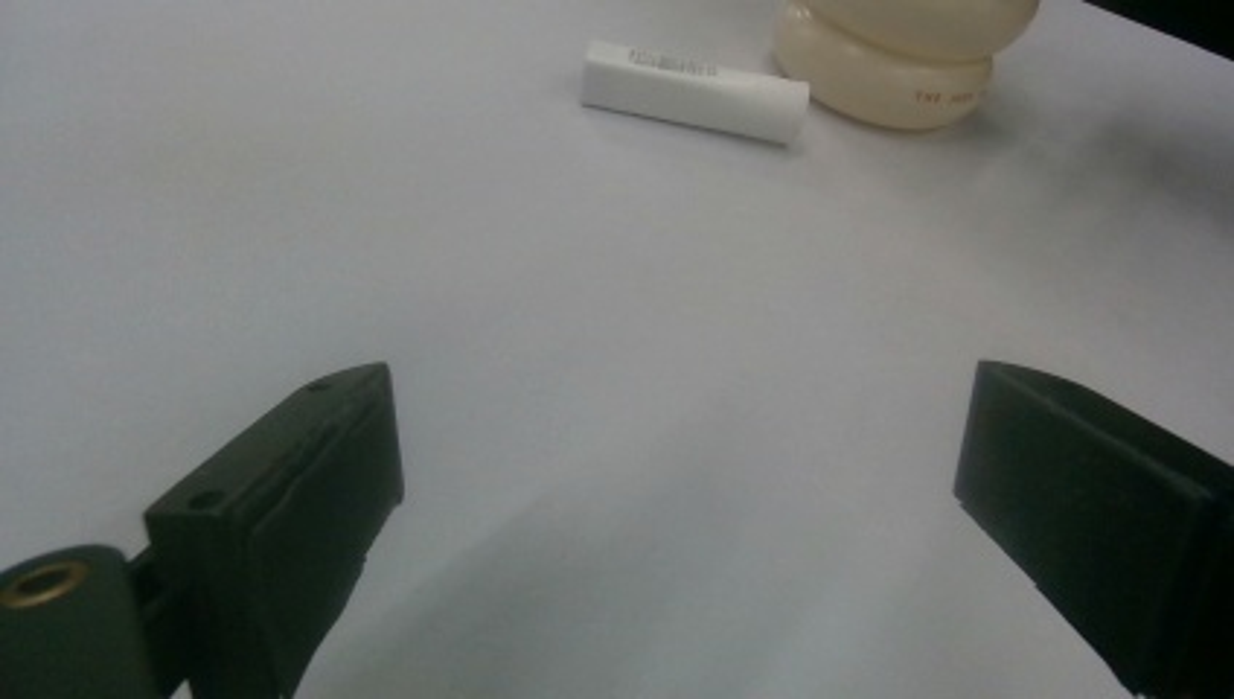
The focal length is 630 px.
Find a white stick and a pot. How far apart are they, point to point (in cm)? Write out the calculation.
White stick: at (694, 88), depth ≈ 24.4 cm
Pot: at (906, 65), depth ≈ 25.9 cm
Offset in the image plane ≈ 9.1 cm
Depth offset = 25.9 − 24.4 = 1.5 cm
Distance = √(offset in the image plane² + depth offset²) = √(9.1² + 1.5²) = 9.2 cm
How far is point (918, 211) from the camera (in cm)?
24.8
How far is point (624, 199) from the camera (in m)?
0.219
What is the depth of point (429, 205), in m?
0.200
